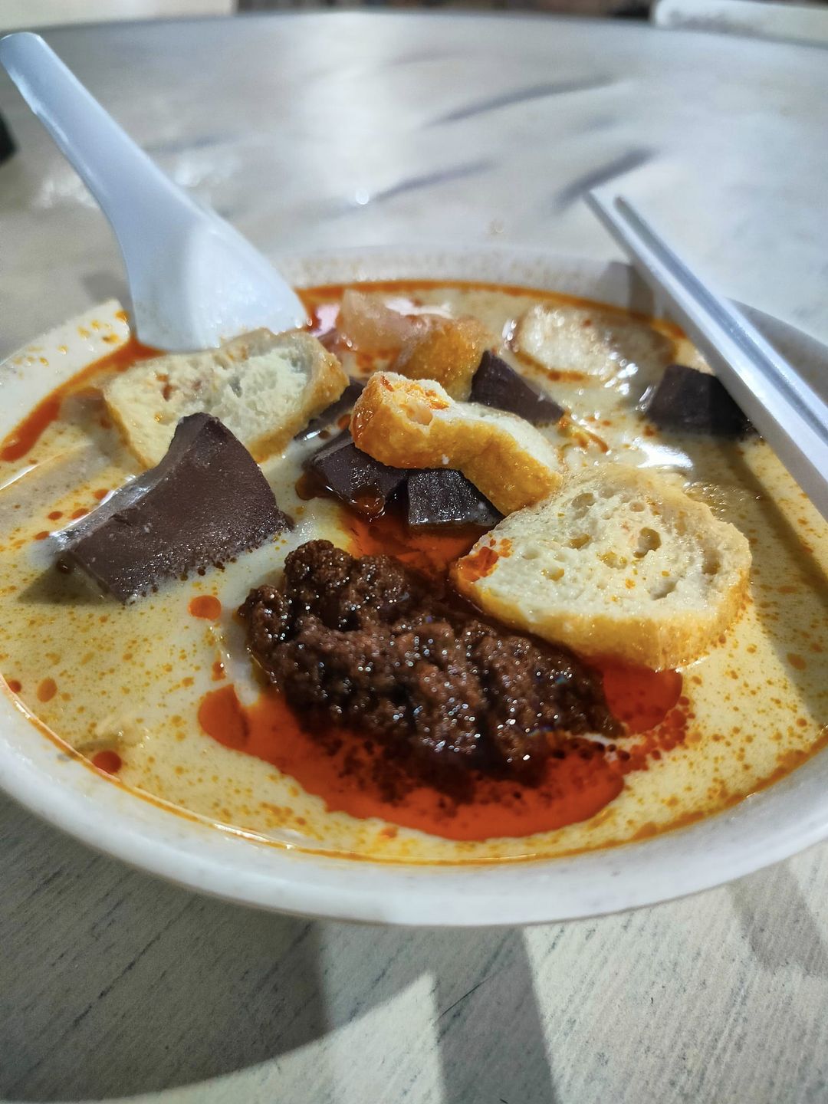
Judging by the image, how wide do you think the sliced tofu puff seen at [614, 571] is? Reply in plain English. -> Approximately 3.1 centimetres.
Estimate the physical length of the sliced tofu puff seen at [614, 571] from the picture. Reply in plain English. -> I make the sliced tofu puff seen at [614, 571] about 4.7 centimetres.
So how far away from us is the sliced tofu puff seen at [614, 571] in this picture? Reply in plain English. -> Roughly 16.4 centimetres from the viewpoint.
